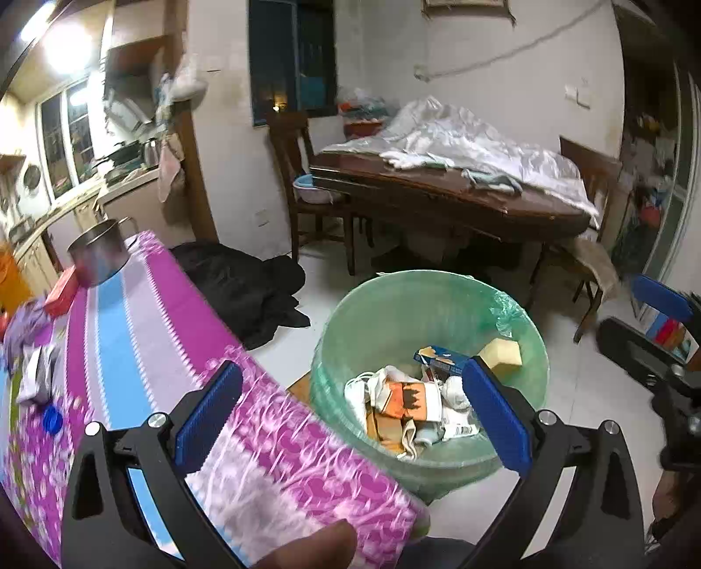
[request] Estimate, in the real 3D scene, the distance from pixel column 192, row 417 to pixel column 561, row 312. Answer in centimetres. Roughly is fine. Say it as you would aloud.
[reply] One hundred seventy-one centimetres
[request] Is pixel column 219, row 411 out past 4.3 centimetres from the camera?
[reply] Yep
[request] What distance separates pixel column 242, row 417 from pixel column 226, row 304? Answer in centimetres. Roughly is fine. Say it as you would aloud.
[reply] One hundred four centimetres
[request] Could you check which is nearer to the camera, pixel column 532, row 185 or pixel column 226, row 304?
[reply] Pixel column 532, row 185
